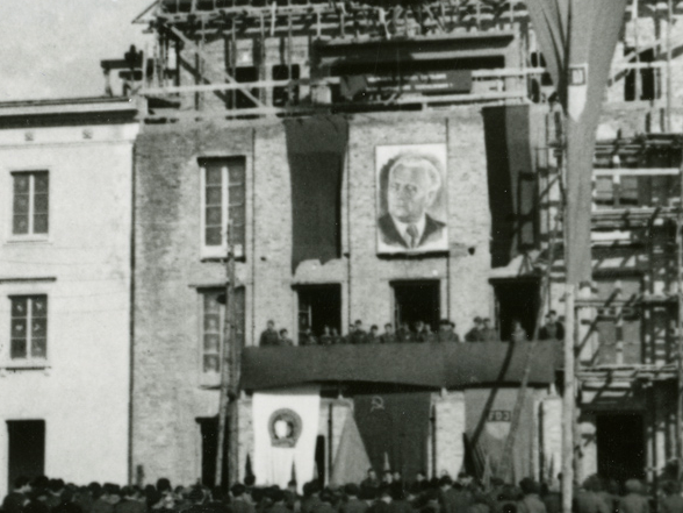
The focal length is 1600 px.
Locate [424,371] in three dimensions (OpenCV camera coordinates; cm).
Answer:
(179, 248, 3457)

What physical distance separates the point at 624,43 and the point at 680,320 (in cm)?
962

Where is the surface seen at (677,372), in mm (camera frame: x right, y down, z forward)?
(7416, 2561, 35279)

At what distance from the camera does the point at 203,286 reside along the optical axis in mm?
39779

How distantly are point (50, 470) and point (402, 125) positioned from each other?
40.2ft

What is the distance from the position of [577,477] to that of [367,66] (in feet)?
38.5

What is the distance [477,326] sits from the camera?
3549 cm

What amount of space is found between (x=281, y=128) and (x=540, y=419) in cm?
989

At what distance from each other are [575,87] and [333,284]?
55.6 ft

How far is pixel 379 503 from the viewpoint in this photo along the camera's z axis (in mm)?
24740

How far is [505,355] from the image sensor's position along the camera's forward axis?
3441cm

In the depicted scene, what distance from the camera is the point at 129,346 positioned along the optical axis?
131ft

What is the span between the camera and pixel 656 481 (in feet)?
115

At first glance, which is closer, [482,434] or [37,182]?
[482,434]

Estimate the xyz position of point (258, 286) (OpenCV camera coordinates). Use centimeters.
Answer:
(-204, 74, 3924)

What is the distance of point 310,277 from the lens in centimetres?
3895

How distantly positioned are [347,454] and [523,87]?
12051 mm

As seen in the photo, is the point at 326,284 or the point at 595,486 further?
the point at 326,284

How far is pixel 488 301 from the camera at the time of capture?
37.6m

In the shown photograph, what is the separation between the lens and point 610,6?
22587mm

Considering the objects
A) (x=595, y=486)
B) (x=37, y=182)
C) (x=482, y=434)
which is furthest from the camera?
(x=37, y=182)

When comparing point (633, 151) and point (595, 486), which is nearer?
point (595, 486)

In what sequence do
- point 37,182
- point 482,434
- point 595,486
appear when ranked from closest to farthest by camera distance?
point 595,486
point 482,434
point 37,182
